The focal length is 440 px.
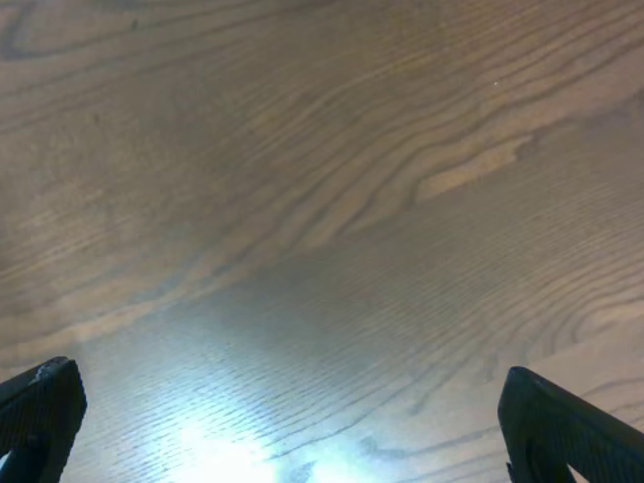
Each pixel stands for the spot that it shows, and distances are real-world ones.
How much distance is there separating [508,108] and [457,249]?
0.135m

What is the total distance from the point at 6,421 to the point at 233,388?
1.092 feet

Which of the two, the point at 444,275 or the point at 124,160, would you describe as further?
the point at 444,275

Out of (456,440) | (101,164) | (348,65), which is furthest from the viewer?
(456,440)

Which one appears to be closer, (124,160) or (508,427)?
(508,427)

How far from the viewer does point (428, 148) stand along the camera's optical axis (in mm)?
398

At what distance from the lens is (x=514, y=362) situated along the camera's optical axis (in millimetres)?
420

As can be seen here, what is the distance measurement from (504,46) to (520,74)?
0.029 m

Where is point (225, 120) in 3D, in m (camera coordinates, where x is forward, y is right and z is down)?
(0.373, -0.085, -0.105)

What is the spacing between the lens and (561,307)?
42.3cm

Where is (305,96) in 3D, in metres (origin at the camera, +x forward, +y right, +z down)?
(0.381, -0.015, -0.127)

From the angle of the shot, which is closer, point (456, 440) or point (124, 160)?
point (124, 160)

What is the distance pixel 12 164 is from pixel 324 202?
0.272m

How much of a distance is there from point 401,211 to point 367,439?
0.690 ft

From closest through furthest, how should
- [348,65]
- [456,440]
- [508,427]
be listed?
[508,427]
[348,65]
[456,440]

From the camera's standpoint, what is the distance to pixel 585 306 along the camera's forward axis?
0.426 metres

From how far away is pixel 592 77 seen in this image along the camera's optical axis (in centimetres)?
41.5

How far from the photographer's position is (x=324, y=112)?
38.4 cm

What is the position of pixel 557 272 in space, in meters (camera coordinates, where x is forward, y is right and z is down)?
(0.421, 0.216, 0.029)

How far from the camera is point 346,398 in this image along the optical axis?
0.401 m

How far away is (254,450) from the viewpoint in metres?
0.392

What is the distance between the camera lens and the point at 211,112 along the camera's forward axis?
37.1 centimetres
